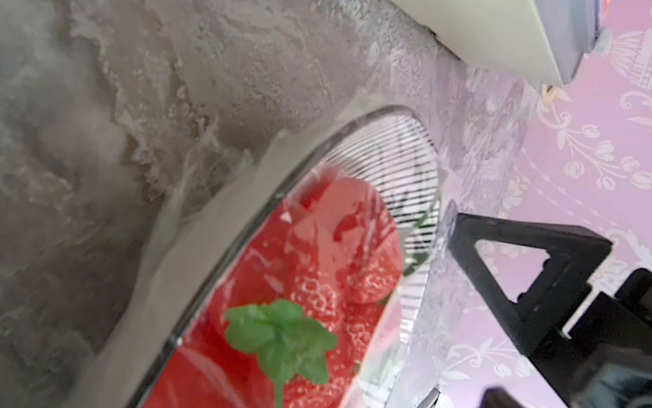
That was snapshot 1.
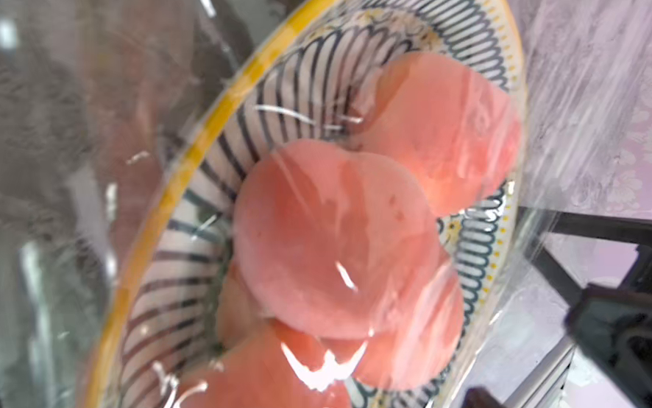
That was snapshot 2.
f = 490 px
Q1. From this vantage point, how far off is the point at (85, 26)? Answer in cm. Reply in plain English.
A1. 9.7 cm from the camera.

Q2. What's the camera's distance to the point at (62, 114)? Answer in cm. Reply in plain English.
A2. Maybe 9.9 cm.

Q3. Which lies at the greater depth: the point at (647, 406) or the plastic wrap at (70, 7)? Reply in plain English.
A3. The point at (647, 406) is the farther one.

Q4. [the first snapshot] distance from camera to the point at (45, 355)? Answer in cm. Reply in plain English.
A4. That's 11.2 cm.

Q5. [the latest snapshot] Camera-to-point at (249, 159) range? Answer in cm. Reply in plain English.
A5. It's roughly 12.8 cm from the lens.

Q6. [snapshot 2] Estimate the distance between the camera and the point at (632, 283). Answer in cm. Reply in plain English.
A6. It's about 27.0 cm away.

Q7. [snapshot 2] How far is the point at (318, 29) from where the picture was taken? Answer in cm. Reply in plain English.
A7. It's 11.9 cm away.

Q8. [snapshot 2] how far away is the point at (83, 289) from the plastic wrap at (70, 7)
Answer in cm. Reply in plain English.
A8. Somewhere around 6.5 cm.

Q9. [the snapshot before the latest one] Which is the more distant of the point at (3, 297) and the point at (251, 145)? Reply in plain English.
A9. the point at (251, 145)

